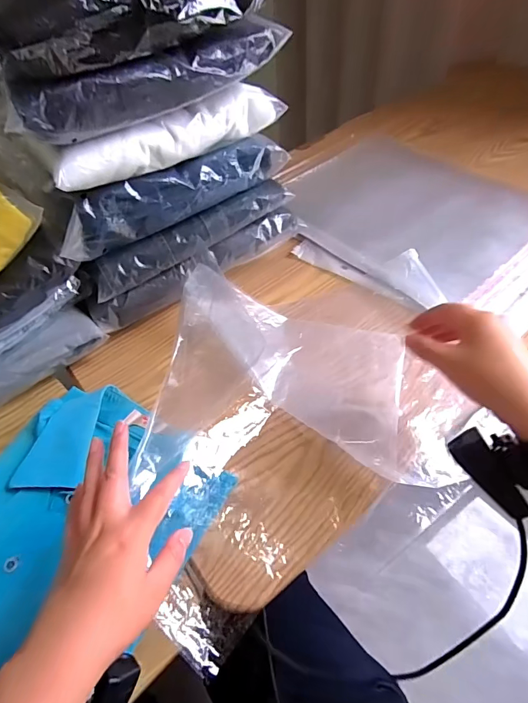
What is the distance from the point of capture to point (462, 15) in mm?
1005

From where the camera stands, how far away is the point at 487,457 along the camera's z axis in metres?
0.321

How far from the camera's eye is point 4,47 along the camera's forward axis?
0.937ft

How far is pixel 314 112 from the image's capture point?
1.466 meters

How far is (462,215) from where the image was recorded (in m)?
0.657

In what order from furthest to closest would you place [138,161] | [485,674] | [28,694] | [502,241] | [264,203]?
1. [485,674]
2. [502,241]
3. [264,203]
4. [138,161]
5. [28,694]

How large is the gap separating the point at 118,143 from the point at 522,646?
4.005ft

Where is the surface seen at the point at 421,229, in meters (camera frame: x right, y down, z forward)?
(0.240, -0.185, 0.638)

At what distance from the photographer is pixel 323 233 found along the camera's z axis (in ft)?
2.137

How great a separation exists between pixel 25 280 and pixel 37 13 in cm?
23.6

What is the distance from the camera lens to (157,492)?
0.987 feet

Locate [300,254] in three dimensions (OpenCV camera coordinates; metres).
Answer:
(0.055, -0.147, 0.632)

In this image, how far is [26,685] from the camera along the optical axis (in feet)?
0.707

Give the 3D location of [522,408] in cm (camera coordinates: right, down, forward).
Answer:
(17.9, 4.1, 28.9)

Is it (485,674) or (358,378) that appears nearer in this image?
(358,378)

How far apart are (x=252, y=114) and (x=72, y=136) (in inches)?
8.70

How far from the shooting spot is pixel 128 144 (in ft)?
1.326

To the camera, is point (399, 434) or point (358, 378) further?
point (358, 378)

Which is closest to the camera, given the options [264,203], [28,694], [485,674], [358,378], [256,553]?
[28,694]

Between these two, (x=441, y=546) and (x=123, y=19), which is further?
(x=441, y=546)

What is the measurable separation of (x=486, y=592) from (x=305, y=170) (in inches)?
40.92

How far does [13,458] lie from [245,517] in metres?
0.249

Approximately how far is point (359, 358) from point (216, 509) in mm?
245
